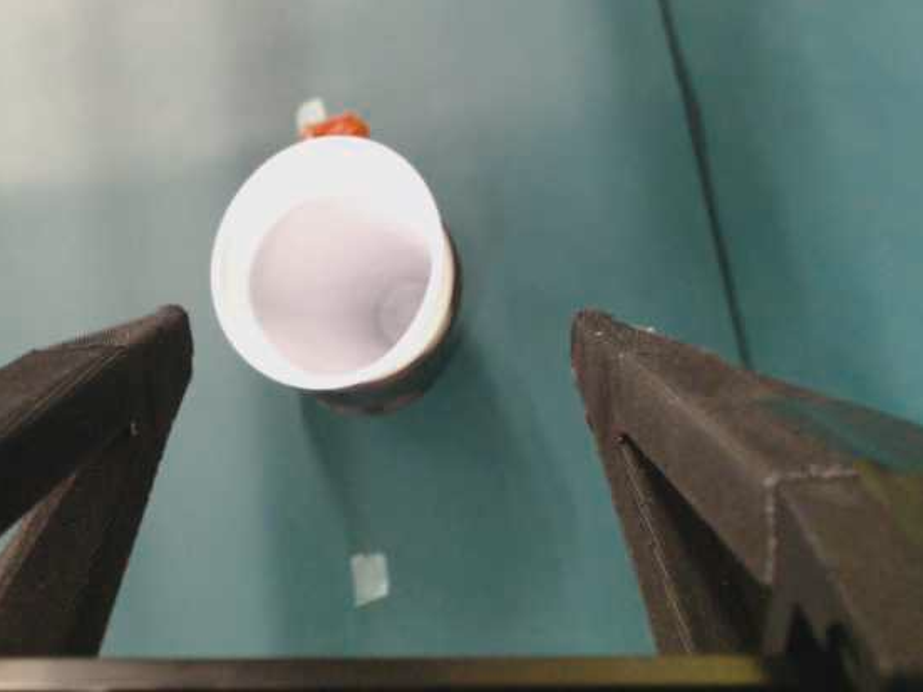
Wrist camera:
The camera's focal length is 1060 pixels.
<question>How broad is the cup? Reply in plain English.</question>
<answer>The cup is roughly 7.8 centimetres across.</answer>
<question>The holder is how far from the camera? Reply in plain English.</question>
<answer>From where the picture was taken, the holder is about 35.4 centimetres away.</answer>
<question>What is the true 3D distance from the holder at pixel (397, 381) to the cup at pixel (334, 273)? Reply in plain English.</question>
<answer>The real-world distance between the holder and the cup is approximately 5.1 centimetres.</answer>
